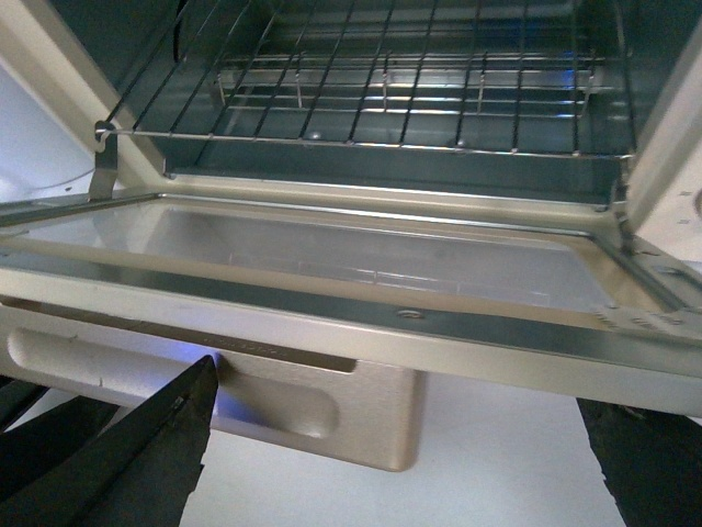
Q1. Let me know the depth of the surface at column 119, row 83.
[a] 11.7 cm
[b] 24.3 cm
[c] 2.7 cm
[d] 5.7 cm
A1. b

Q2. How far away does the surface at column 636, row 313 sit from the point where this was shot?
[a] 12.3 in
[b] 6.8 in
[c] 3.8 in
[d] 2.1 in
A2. c

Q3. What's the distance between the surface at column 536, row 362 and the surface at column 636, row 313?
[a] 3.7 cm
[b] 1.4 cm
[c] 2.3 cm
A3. a

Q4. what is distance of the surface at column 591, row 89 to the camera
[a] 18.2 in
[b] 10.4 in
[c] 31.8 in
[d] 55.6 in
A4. b

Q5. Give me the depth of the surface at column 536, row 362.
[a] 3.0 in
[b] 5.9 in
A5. a

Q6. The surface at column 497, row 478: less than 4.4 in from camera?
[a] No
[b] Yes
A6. a

